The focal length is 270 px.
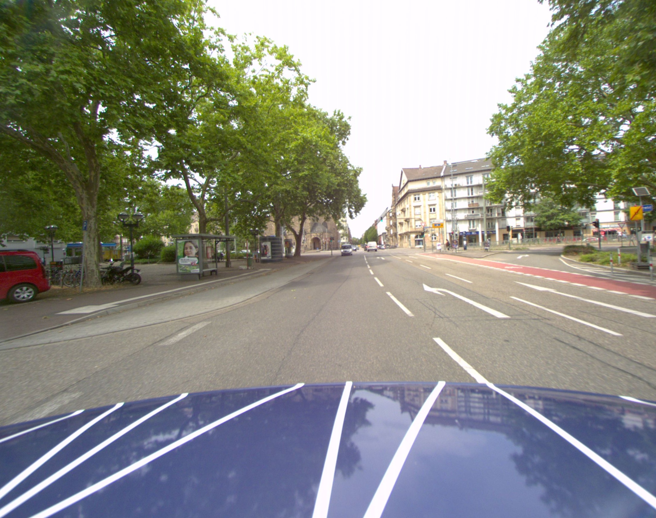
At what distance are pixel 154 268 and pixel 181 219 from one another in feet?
144

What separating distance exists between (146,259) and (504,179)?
1728 inches

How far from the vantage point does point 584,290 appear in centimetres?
805

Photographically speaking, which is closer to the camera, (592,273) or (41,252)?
(592,273)

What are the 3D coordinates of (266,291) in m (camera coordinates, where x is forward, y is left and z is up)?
(11.75, 2.48, -1.32)

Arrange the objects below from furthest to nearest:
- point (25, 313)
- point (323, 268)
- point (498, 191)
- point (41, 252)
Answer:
point (41, 252), point (498, 191), point (323, 268), point (25, 313)

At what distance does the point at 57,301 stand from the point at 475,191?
73602 millimetres

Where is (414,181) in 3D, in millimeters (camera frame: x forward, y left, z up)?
(71722, -23668, 21182)

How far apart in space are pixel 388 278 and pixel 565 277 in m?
7.41

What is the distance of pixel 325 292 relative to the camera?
10520mm

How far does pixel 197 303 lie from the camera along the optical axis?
978cm

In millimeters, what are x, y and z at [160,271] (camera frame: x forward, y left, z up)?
(24186, 13801, -1005)

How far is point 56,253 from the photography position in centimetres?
6865

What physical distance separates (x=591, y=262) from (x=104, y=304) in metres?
23.2

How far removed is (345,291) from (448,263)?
12.0 meters

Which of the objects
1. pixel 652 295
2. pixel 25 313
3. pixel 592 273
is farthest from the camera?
pixel 592 273

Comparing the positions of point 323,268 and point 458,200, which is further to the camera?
point 458,200

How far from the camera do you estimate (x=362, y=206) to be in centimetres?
4313

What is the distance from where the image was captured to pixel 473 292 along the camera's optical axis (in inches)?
335

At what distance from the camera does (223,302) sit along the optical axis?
9393 millimetres

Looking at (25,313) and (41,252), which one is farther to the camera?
(41,252)

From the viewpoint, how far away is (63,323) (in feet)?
23.9

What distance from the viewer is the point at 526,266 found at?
615 inches
